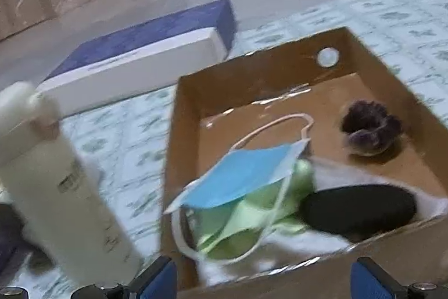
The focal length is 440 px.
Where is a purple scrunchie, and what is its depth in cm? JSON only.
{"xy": [372, 120], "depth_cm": 38.4}
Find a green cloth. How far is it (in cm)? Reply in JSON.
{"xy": [247, 219], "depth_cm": 27.1}
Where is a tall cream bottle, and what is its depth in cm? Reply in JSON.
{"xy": [61, 189], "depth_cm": 29.2}
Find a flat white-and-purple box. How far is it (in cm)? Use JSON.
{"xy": [149, 56], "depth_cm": 64.7}
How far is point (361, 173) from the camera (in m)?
0.358
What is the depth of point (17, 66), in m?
1.211
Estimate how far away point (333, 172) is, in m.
0.353
